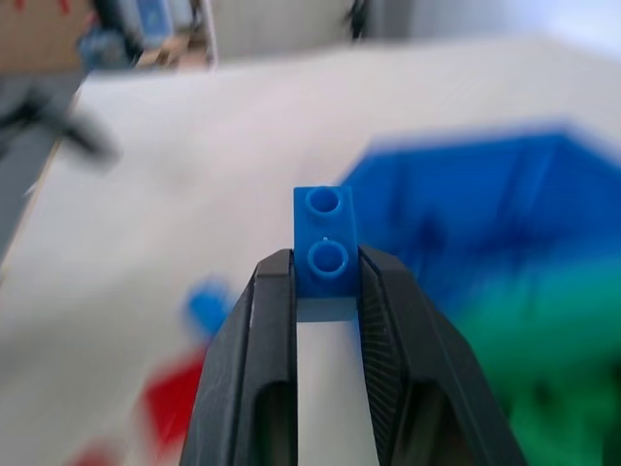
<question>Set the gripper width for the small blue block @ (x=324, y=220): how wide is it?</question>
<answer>Approx. 1.6 centimetres.</answer>
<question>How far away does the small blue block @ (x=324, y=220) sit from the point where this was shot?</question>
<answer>Approx. 10.2 centimetres.</answer>
